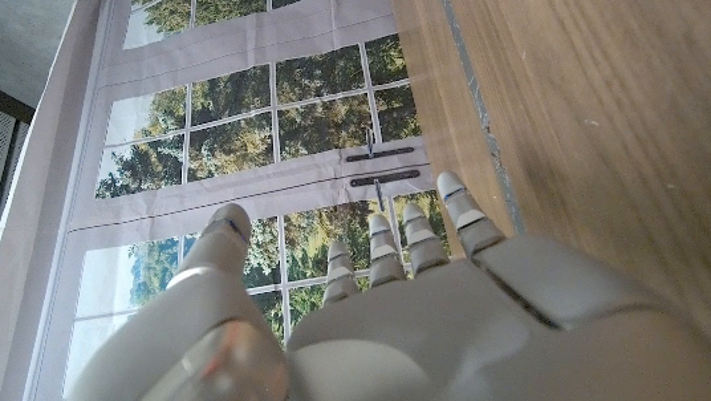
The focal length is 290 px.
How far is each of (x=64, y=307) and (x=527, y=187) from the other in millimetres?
751

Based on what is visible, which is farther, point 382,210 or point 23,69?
point 23,69

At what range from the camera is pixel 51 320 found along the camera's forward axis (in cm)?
51.2

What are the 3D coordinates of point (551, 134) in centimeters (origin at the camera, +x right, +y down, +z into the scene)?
(11.1, -3.4, 17.6)

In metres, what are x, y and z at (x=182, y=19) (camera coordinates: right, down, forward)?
(-0.439, -0.420, 0.733)

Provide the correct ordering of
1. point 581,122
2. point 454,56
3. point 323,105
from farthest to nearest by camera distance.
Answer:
point 323,105 > point 454,56 > point 581,122

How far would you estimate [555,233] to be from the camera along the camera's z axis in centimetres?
18.8

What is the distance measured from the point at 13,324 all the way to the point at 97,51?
2.032 feet

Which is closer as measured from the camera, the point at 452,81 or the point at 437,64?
the point at 452,81

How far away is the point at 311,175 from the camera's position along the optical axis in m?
0.545

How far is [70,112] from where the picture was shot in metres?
0.688

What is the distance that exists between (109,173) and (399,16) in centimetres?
66.7

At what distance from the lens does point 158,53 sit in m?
0.707

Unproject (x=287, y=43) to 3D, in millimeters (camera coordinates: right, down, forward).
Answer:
(-155, -323, 662)

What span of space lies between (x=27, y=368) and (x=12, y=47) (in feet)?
3.718

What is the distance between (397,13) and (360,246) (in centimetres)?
43.2

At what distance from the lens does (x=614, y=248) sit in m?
0.142

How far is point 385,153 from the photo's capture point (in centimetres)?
55.1

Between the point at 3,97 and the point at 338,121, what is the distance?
5.094ft

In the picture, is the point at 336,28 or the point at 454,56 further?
the point at 336,28

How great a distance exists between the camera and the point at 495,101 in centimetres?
23.7

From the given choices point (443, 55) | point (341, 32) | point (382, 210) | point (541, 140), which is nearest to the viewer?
point (541, 140)

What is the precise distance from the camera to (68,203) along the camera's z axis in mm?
596
